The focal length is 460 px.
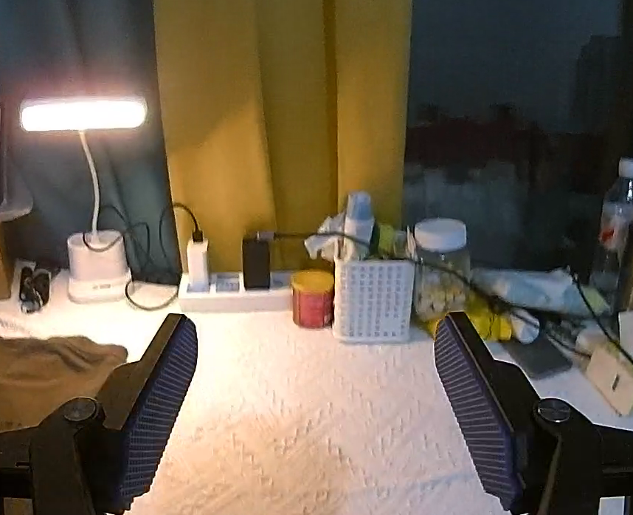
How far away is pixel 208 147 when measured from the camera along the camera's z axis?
57.6 cm

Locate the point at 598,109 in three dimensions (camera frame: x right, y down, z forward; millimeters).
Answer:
(602, -293, 796)

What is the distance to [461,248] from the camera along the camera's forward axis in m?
0.526

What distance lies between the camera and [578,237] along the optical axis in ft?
2.777

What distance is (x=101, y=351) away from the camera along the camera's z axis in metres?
0.476

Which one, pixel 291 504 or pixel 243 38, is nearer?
pixel 291 504

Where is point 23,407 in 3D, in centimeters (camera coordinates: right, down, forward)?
(-29.8, 16.5, 38.2)

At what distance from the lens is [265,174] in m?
0.587

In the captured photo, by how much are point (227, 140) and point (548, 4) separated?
0.667 metres

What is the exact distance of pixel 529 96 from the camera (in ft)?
2.489

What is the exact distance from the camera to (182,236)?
25.46 inches

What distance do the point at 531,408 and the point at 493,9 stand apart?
80.3 centimetres

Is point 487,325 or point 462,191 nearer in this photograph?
point 487,325

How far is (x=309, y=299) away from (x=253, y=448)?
0.225 meters

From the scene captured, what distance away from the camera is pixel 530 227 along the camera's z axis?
0.854 meters

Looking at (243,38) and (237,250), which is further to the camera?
(237,250)

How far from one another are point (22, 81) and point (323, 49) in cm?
44.0
